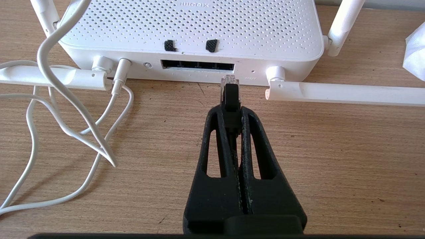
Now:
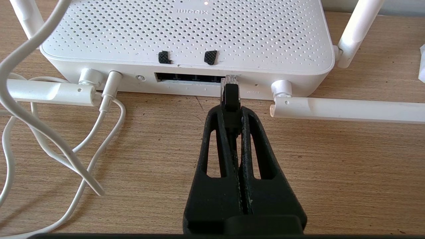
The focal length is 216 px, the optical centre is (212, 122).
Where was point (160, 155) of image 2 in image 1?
[166, 134]
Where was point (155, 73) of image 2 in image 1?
[161, 61]
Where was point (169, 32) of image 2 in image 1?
[173, 23]
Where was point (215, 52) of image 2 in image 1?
[216, 41]
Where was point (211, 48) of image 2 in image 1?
[212, 38]
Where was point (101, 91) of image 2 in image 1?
[111, 77]
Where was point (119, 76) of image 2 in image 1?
[128, 63]
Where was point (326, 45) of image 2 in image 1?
[316, 35]
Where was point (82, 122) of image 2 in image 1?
[95, 106]
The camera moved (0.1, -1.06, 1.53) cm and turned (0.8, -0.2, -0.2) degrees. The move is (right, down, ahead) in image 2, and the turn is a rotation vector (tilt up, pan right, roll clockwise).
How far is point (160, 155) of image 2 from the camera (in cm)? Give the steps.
Same point in image 1: (166, 134)
Lens distortion: small
With the camera's turn undone = (166, 134) rotated by (-0.8, 0.2, 0.2) degrees = (167, 137)
Parallax in y = 137 - 155 = -18 px
Pixels from centre = 137 - 122 = 15 px
Depth = (focal length × move down - pixels from centre × move ahead) / parallax = (216 × (-1.06) - 15 × 1.53) / (-18) = (-228.96 - 22.95) / (-18) = -251.91 / (-18) = 14.0 cm
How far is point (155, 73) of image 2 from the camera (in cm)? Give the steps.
Same point in image 1: (161, 61)
Lens distortion: small
With the camera's turn undone = (161, 61) rotated by (-0.8, 0.2, 0.2) degrees = (162, 64)
Parallax in y = 64 - 73 = -9 px, too small to triangulate
Depth by eye ≈ 14.4 cm
